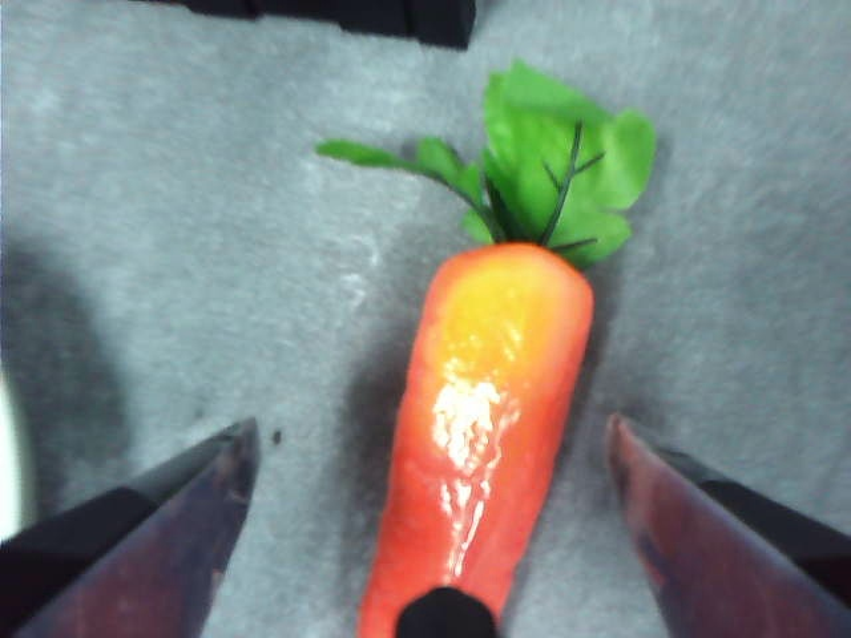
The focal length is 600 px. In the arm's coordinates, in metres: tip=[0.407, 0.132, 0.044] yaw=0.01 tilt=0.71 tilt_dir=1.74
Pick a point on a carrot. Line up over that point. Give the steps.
Carrot: pixel (484, 414)
Where the gripper would land: (435, 432)
Gap right in the picture ≈ 0.012 m
Gap up in the picture ≈ 0.002 m
Picture right, in the arm's axes = (cos(yaw), sin(yaw)) = (cos(0.01), sin(0.01)) = (1.000, 0.010)
Picture up, in the arm's axes = (-sin(yaw), cos(yaw)) = (-0.010, 1.000)
Move = gap right × picture right + gap up × picture up = 0.012 × (1.000, 0.010) + 0.002 × (-0.010, 1.000) = (0.012, 0.002) m
Target = tip + move = (0.407, 0.132) + (0.012, 0.002) = (0.419, 0.134) m
Length of the move = √(0.012² + 0.002²) = 0.012 m
Lined up to begin with (within 0.02 m)? 0.012 < 0.02, so yes
